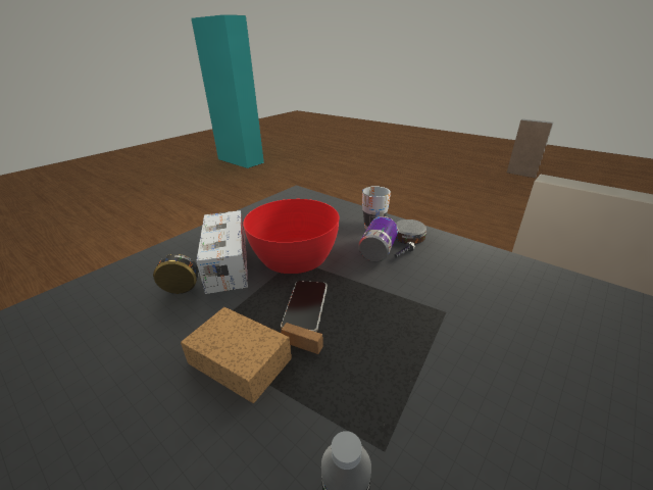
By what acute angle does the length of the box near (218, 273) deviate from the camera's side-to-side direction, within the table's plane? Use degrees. 77
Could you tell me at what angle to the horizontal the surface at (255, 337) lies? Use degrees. 0
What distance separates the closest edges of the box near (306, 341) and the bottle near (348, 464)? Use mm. 191
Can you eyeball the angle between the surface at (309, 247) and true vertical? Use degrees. 8
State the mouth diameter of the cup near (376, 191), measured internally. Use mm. 70
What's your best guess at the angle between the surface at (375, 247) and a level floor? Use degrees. 90
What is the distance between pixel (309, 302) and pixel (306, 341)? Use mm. 117
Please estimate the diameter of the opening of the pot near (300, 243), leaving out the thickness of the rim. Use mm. 220
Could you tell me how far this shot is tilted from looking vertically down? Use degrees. 58
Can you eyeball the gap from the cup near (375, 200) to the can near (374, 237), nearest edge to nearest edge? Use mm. 31
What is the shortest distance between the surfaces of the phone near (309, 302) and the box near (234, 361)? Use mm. 44
